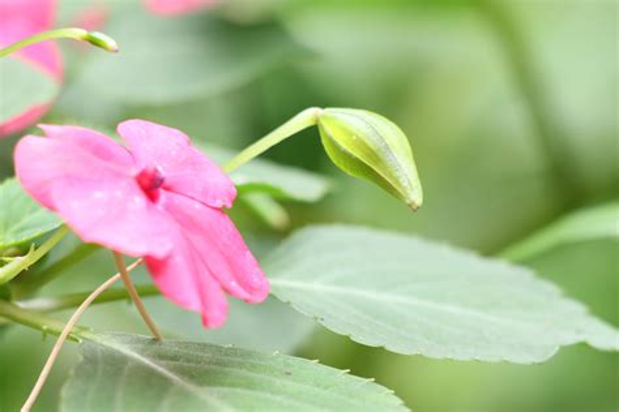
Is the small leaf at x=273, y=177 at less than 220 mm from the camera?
No
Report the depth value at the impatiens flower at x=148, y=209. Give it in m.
0.210 m.
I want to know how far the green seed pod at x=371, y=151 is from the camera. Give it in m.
I'd estimate 0.223 m.
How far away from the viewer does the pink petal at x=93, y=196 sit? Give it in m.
The camera is 0.206 m from the pink petal at x=93, y=196.
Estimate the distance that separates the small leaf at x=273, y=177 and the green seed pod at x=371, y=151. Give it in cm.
Just about 7.8 cm.
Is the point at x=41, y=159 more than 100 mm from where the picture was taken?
Yes
